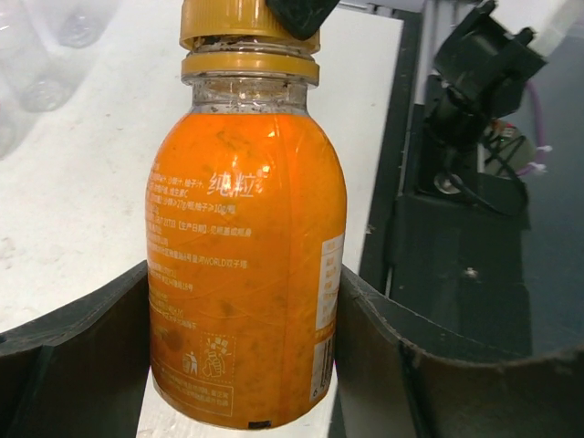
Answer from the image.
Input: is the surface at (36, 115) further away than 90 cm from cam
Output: no
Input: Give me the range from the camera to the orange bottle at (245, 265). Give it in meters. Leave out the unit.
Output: 0.097
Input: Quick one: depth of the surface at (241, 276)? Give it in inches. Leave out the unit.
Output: 3.9
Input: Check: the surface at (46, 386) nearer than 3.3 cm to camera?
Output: no
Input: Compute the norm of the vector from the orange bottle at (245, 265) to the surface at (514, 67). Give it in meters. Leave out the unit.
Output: 0.372
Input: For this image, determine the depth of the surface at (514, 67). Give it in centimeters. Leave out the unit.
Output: 36.8
